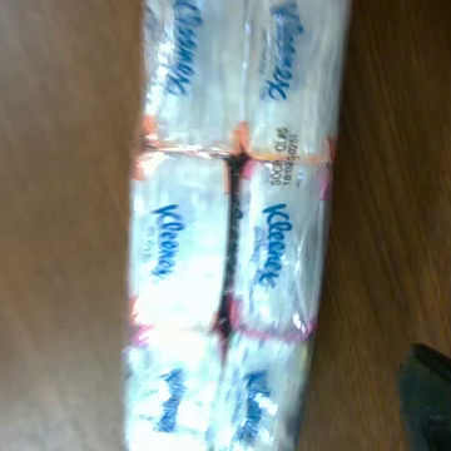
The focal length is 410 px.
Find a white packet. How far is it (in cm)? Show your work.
Pixel: (181, 183)
Edge pixels: (175, 326), (182, 154)
Apparent size = sqrt((182 - 175)**2 + (326 - 154)**2) = 172 px
Actual size ~ 5.3 cm
Distance = focal length * actual size / apparent size = 410 * 5.3 / 172 = 12.6 cm
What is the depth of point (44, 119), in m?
0.186
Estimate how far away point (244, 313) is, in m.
0.126
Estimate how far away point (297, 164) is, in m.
0.119
